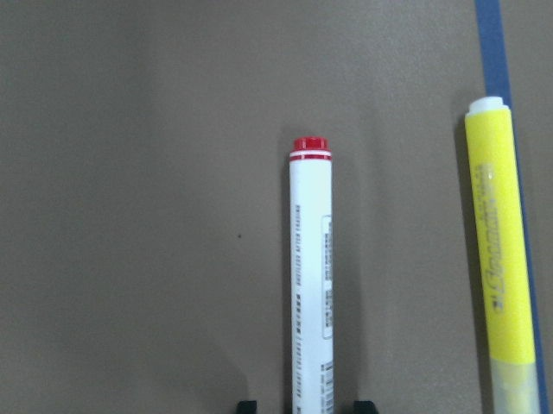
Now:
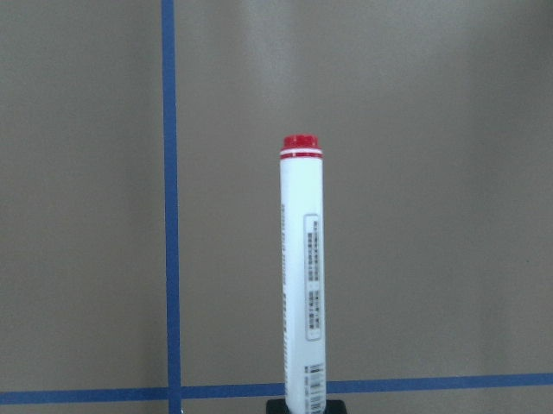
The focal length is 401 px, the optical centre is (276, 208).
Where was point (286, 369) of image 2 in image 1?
moved
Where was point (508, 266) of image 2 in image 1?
[201, 248]
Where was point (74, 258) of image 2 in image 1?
out of view
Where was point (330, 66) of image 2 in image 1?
out of view
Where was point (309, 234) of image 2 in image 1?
moved
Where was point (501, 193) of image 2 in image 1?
[177, 97]
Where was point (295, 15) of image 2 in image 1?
out of view
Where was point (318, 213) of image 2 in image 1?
moved
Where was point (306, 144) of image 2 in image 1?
moved
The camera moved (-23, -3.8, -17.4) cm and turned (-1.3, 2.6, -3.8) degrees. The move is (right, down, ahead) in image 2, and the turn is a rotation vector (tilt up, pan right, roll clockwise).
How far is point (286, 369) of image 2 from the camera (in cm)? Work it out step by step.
In image 1: it moved, so can't triangulate
Estimated depth ≈ 13.6 cm
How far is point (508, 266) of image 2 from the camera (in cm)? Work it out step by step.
In image 1: (201, 248)
Lens distortion: small
Corrected for the turn = (201, 248) rotated by (1.3, -2.6, 3.8) degrees = (180, 233)
Parallax in x = 180 − 508 = -328 px
Pixels from centre = 180 − 276 = -96 px
Depth = (focal length × move right − pixels from centre × move ahead) ÷ parallax = (401 × (-23) − (-96) × (-17.4)) ÷ (-328) = (-9223 − 1670.4) ÷ (-328) = -10893.4 ÷ (-328) = 33.2 cm
